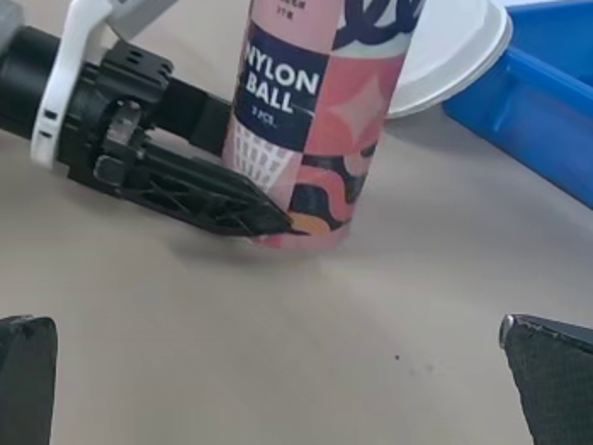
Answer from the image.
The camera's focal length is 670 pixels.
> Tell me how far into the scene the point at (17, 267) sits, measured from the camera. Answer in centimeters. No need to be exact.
26 centimeters
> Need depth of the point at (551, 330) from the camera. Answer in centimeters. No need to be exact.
9 centimeters
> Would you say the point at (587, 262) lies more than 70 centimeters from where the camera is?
no
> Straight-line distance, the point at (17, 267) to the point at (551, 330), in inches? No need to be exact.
9 inches
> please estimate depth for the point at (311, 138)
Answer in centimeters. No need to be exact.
27 centimeters
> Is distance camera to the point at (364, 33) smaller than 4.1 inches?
no
